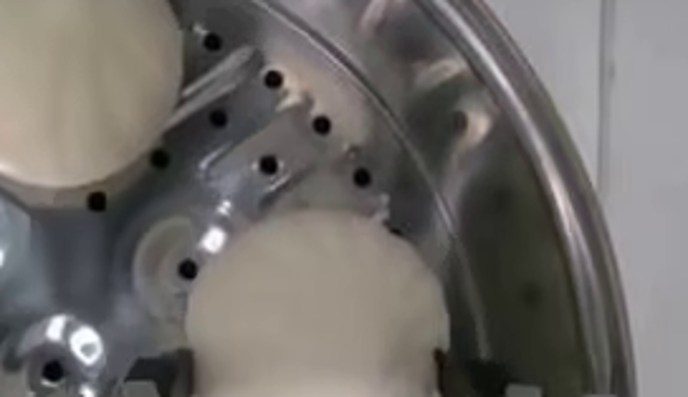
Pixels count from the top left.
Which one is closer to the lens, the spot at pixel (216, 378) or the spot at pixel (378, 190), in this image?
The spot at pixel (216, 378)
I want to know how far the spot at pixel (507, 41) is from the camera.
9.2 inches
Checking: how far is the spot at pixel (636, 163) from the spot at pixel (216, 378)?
13.8 inches
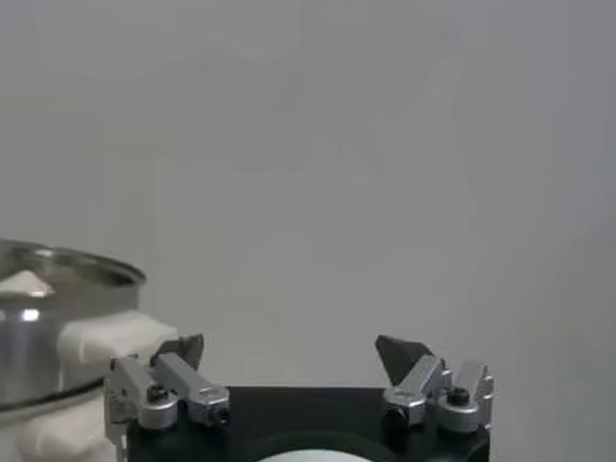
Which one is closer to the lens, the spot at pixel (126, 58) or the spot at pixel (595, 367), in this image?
The spot at pixel (595, 367)
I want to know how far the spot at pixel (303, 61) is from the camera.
23.0 inches
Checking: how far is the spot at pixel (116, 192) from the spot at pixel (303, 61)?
12.7 inches
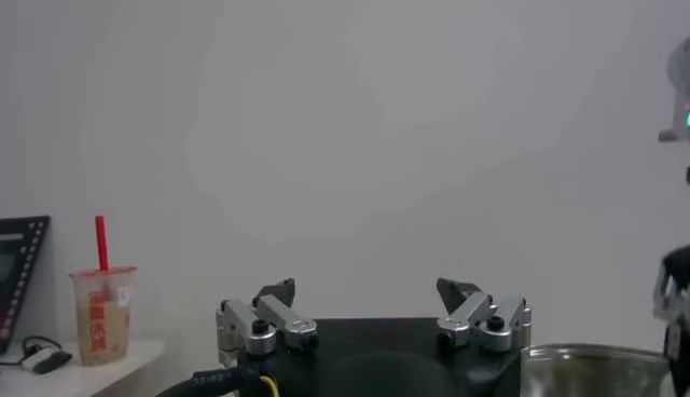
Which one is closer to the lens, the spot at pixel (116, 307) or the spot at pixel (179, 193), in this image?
The spot at pixel (116, 307)
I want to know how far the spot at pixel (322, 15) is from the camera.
25.6 inches
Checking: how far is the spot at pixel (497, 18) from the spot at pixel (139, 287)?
32.4 inches
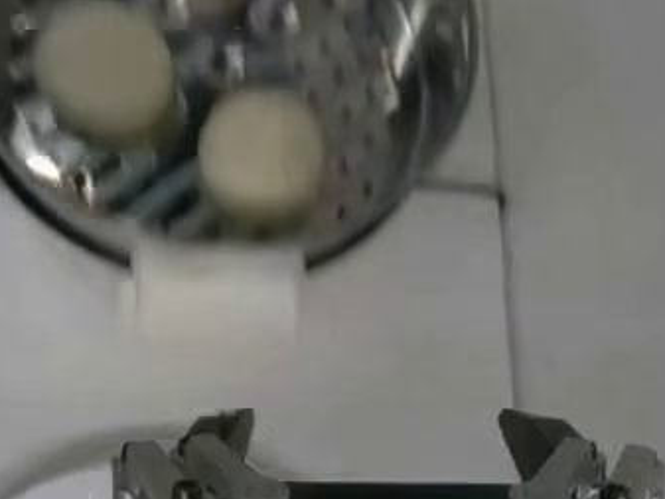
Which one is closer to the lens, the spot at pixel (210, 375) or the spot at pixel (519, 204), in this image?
The spot at pixel (210, 375)
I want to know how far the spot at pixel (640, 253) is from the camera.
24.9 inches
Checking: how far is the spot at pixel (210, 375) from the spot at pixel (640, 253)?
17.0 inches
